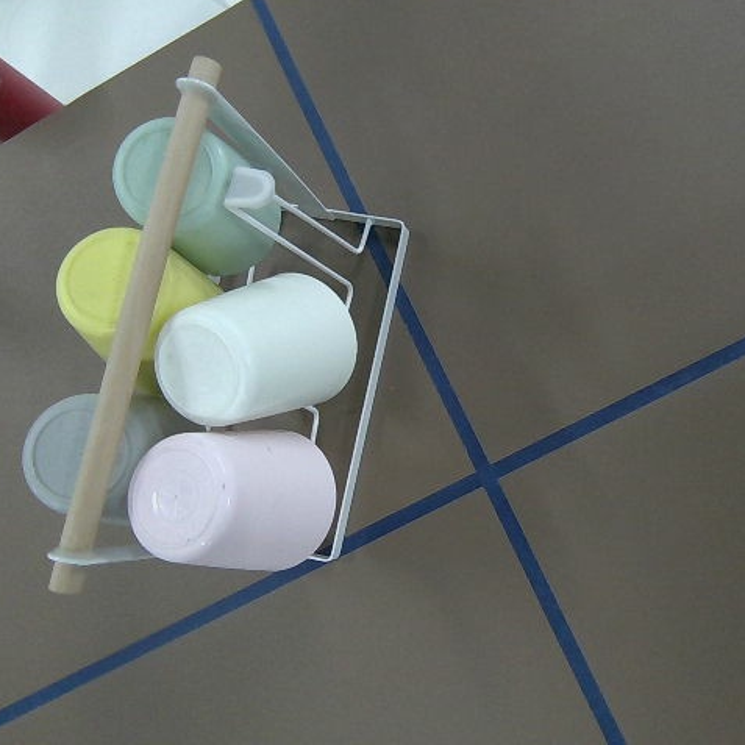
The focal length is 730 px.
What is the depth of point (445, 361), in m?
0.477
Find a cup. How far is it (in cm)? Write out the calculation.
Pixel: (264, 350)
Edges: (158, 376), (351, 325)
Apparent span = sqrt((351 - 158)^2 + (376 - 325)^2) = 200 px
True span ≈ 10.0 cm
Distance from the camera = focal length * true span / apparent span = 730 * 10.0 / 200 = 36.5 cm
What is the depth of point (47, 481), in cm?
33.4
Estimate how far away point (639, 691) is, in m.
0.424
